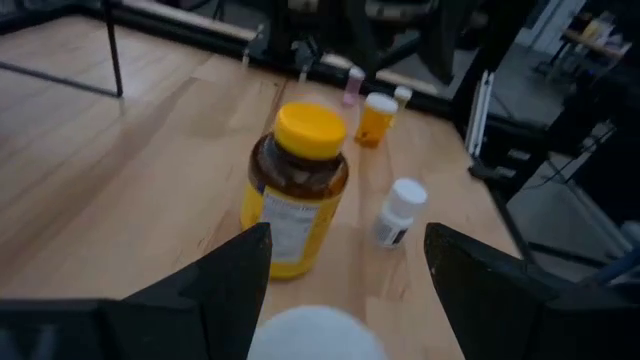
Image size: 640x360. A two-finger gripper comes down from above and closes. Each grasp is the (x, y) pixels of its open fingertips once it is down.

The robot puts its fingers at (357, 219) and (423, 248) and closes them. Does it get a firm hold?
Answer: No

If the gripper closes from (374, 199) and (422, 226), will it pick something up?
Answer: Yes

